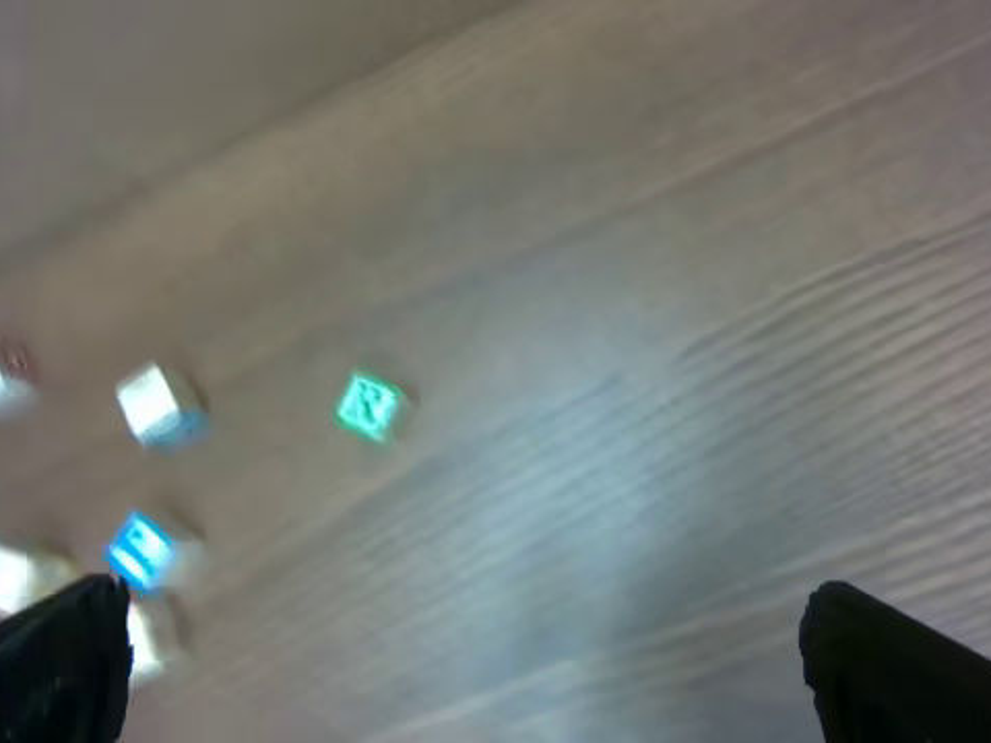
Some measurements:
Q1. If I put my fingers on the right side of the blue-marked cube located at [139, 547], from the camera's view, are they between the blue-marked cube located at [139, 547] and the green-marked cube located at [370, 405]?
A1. yes

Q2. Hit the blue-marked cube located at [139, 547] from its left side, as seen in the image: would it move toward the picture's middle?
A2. yes

